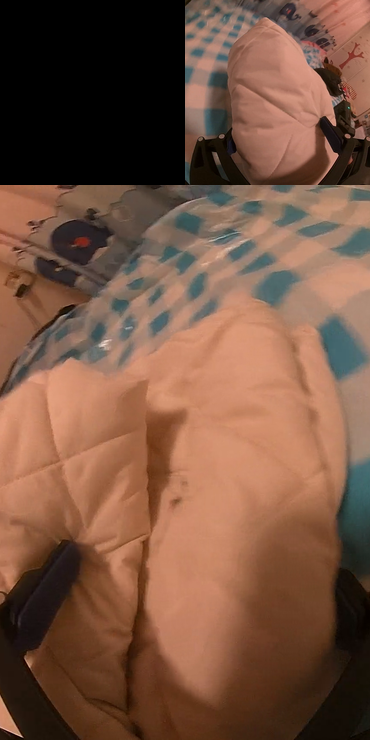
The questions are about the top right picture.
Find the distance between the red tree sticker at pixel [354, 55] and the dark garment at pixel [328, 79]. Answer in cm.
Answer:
approx. 123.7 cm
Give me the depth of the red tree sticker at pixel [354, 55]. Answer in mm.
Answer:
approx. 1073 mm
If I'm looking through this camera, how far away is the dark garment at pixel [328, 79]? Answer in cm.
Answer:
approx. 67.2 cm
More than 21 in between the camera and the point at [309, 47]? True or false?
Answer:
true
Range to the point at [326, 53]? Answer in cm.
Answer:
approx. 138.4 cm
